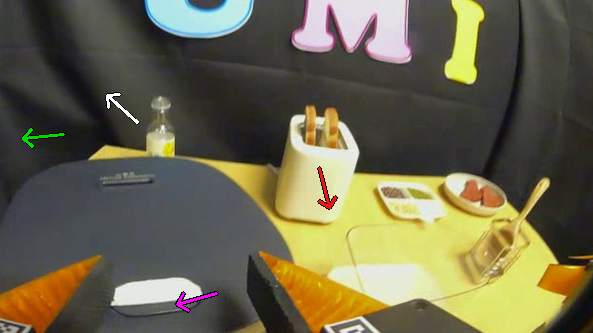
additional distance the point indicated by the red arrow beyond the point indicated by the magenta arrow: 16.5 inches
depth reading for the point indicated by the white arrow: 25.7 inches
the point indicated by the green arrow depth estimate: 24.2 inches
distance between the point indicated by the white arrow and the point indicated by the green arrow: 12.7 inches
